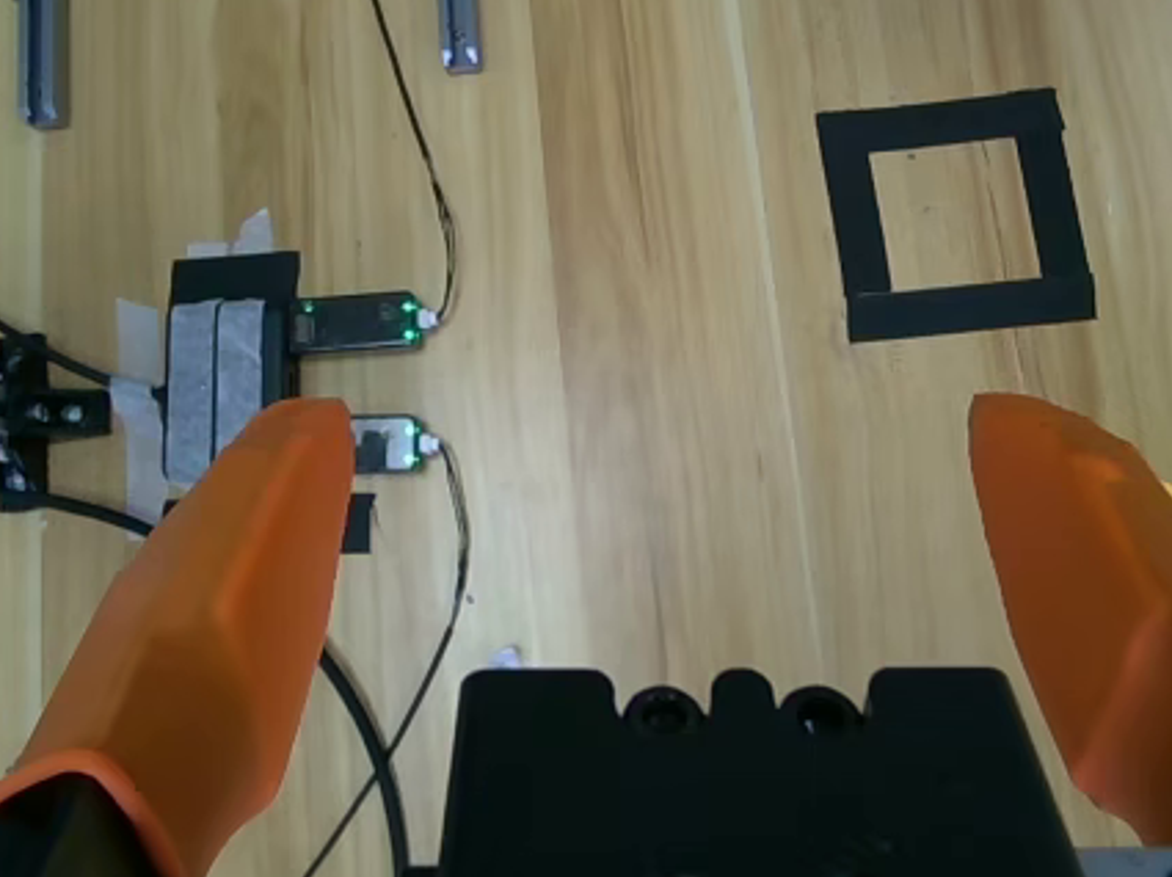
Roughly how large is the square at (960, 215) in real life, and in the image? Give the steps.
True size ≈ 10.3 cm
Edge pixels: (834, 230), (1077, 203)
Size in the image = sqrt((1077 - 834)^2 + (230 - 203)^2) = 244 px
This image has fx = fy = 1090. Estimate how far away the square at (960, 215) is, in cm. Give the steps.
Distance from the camera = focal length * true size / size in the image = 1090 * 10.3 / 244 = 46.0 cm
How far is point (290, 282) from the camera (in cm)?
46.2
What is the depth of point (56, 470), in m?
0.45
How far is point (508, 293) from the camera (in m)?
0.46
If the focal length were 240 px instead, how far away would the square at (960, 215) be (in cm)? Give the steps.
Distance from the camera = focal length * true size / size in the image = 240 * 10.3 / 244 = 10.1 cm
